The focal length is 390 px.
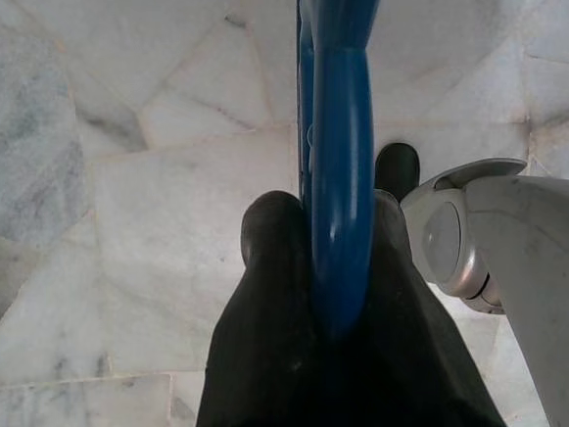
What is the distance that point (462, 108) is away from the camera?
588 millimetres

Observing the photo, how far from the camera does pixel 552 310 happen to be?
0.173m

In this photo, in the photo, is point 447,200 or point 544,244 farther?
point 447,200

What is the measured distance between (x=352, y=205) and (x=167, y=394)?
2.563ft

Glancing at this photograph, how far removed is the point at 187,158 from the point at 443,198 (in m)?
0.430

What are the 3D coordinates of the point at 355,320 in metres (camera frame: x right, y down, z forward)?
(0.011, 0.017, 0.061)

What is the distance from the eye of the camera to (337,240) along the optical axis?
59mm

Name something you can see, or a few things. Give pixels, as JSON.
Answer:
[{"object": "blue hanger", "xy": [341, 120]}]

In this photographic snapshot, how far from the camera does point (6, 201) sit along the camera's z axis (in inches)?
25.02

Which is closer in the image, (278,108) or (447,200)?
(447,200)

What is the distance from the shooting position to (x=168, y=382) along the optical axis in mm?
722

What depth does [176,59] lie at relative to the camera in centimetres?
59.1

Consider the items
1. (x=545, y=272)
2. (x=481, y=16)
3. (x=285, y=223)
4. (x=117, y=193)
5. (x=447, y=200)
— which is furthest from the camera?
(x=117, y=193)

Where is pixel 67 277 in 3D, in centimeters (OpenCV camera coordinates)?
(-37.1, 11.0, 67.6)

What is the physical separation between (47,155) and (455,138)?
25.19 inches

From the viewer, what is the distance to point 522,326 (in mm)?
195

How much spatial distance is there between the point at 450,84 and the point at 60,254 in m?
0.681

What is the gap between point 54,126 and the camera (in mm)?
618
